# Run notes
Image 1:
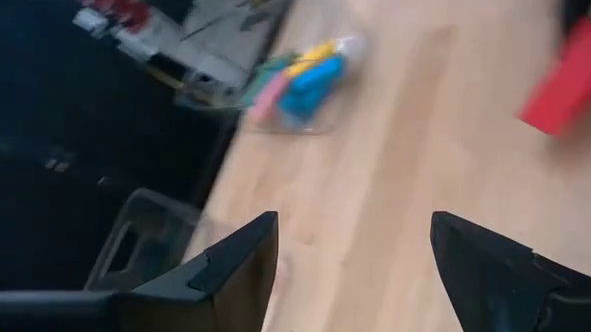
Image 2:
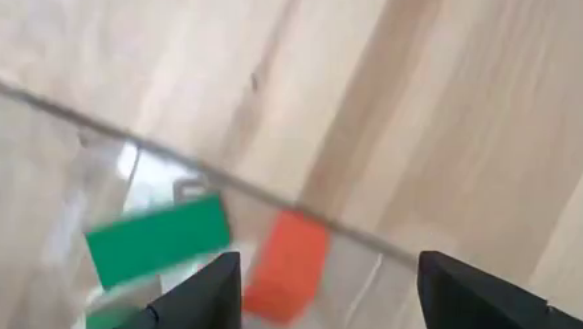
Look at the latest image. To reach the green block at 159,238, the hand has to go left.
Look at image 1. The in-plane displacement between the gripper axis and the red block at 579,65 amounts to 143 millimeters to the right and 51 millimeters up.
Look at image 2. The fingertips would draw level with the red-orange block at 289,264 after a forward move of 88 millimeters.
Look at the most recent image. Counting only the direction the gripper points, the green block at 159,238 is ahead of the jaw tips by 95 millimeters.
